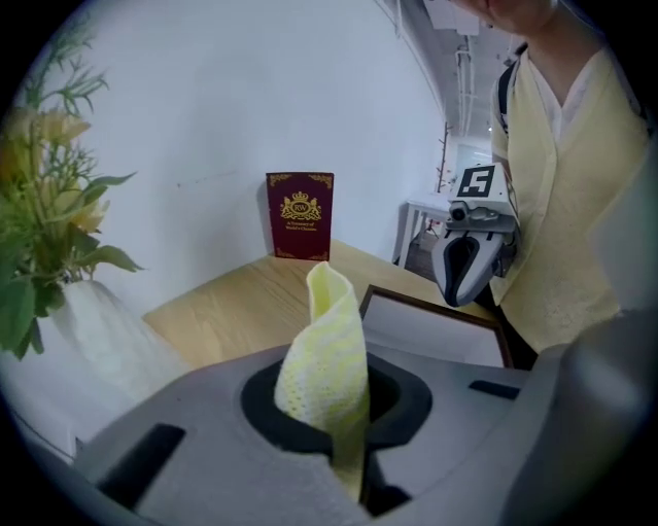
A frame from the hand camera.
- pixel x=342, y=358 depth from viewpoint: 7.0 cm.
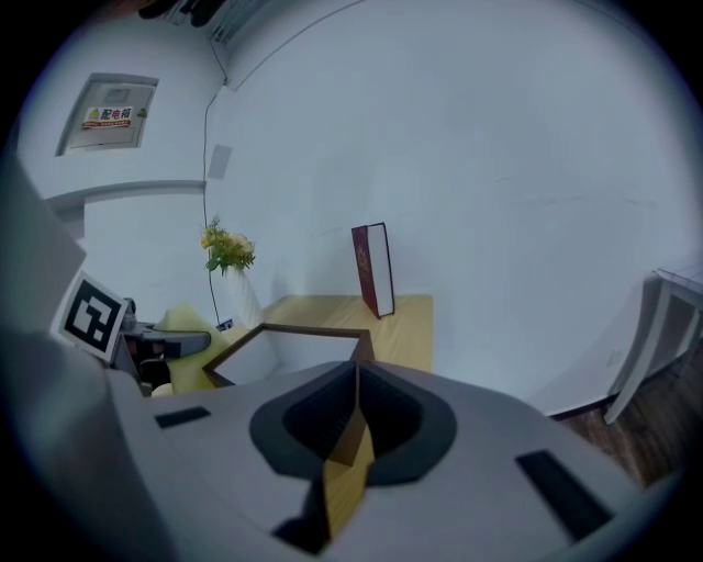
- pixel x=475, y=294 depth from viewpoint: 40.3 cm.
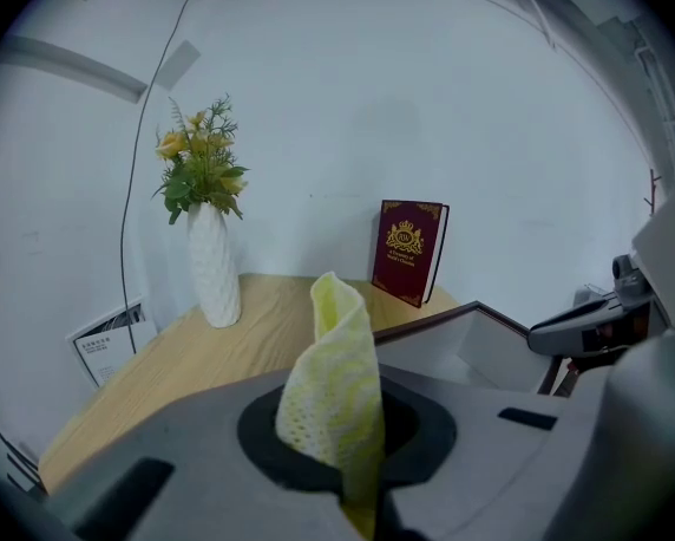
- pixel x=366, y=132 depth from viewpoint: 40.1 cm.
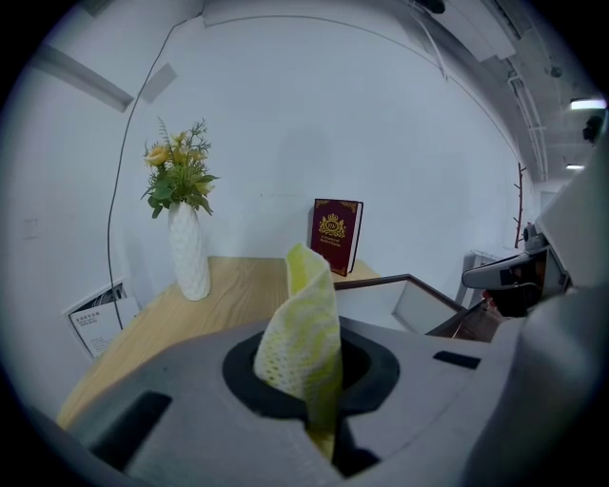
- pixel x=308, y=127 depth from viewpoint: 44.1 cm.
